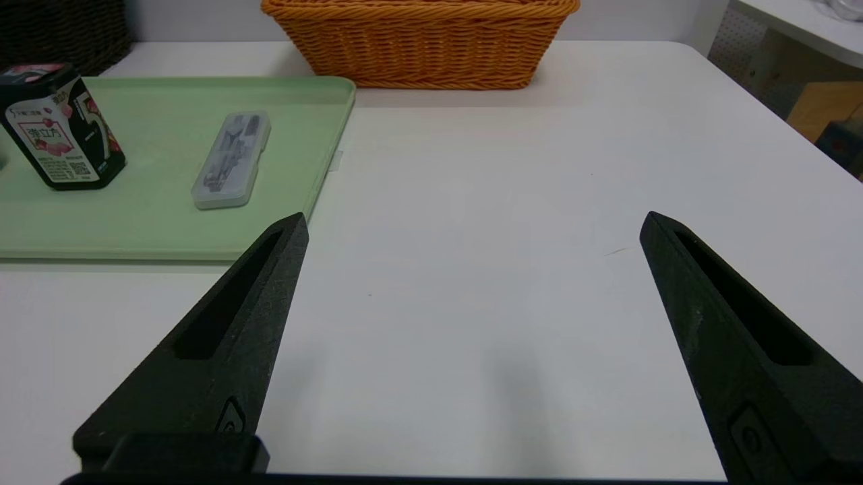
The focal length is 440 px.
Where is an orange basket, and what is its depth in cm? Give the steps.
Position in the image: (417, 44)
Edges: (294, 45), (549, 45)
Size in the image = 549 - 294 = 255 px
Real size ≈ 24.3 cm
Depth = focal length · real size / size in the image = 440 · 24.3 / 255 = 41.9 cm
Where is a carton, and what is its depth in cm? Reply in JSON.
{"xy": [61, 128], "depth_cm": 28.6}
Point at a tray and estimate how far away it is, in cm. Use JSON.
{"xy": [169, 221], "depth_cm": 29.2}
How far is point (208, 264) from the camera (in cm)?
26.3
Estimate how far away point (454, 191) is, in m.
0.32
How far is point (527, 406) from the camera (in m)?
0.19
